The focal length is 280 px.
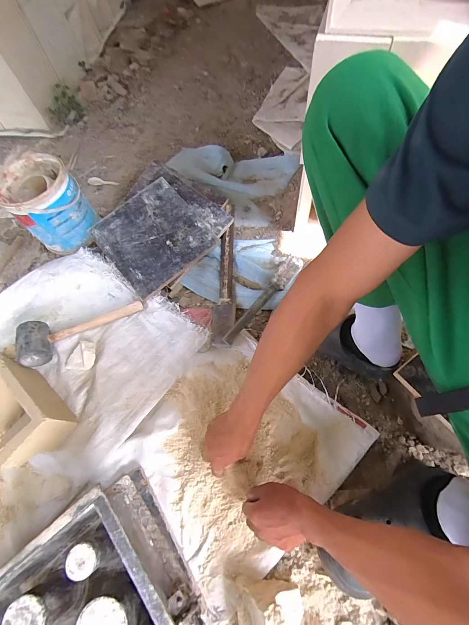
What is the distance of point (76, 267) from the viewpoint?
0.718 metres

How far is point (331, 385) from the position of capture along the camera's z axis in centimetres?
60.3

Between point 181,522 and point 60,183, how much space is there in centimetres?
75.2

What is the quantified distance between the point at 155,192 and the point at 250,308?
1.288 ft

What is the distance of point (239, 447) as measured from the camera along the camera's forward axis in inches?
17.47

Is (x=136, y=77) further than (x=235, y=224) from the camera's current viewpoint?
Yes

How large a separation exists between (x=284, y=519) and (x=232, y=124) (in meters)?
1.132

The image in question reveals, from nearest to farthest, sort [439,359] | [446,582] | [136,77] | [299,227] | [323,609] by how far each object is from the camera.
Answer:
[446,582] < [439,359] < [323,609] < [299,227] < [136,77]

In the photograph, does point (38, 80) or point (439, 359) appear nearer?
point (439, 359)

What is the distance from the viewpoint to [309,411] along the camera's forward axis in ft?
1.896

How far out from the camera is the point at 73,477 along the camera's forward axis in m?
0.545

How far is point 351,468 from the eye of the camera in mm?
513

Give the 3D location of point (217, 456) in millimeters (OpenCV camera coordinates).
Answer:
(-28, 231, 455)

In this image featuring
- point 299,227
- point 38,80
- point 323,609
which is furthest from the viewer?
point 38,80

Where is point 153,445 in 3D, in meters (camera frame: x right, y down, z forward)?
(-0.162, 0.266, 0.568)

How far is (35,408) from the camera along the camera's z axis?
1.716 ft

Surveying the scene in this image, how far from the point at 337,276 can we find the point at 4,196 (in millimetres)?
789

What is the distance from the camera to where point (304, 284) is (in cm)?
32.4

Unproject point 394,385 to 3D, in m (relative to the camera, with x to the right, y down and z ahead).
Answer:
(0.321, 0.146, 0.572)

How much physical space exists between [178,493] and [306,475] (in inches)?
9.49

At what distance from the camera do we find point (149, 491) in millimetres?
530

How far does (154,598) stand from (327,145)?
2.018 feet

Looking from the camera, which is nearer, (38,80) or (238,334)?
(238,334)
